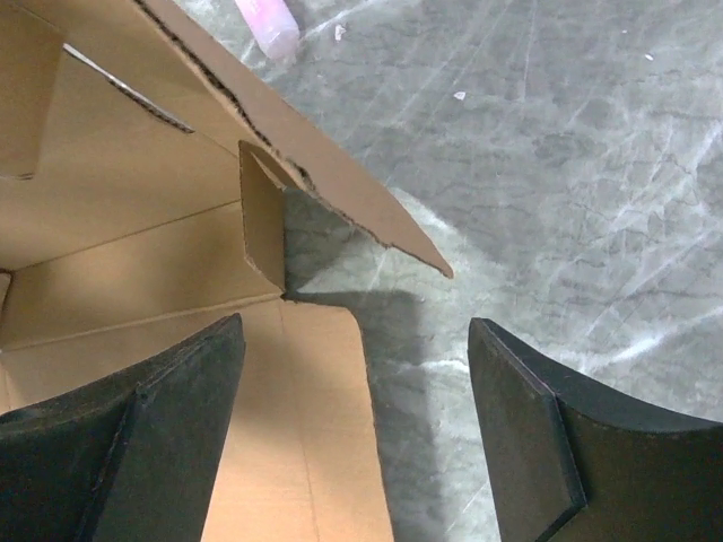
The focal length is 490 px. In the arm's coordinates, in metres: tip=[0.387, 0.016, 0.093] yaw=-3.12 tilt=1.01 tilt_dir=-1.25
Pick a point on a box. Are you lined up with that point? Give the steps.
Box: at (113, 192)
Going straight down, the gripper lands at: (441, 320)
Offset right in the picture ≈ -0.164 m
Offset up in the picture ≈ 0.067 m
Picture right, in the arm's axes = (cos(yaw), sin(yaw)) = (cos(-3.12), sin(-3.12)) = (-1.000, -0.022)
Picture up, in the arm's axes = (-sin(yaw), cos(yaw)) = (0.022, -1.000)
Move = offset right × picture right + offset up × picture up = -0.164 × (-1.000, -0.022) + 0.067 × (0.022, -1.000) = (0.165, -0.063) m
Target = tip + move = (0.387, 0.016) + (0.165, -0.063) = (0.552, -0.047) m
Length of the move = √(0.165² + (-0.063)²) = 0.177 m
Lined up (within 0.02 m)? 0.177 ≥ 0.02, so no
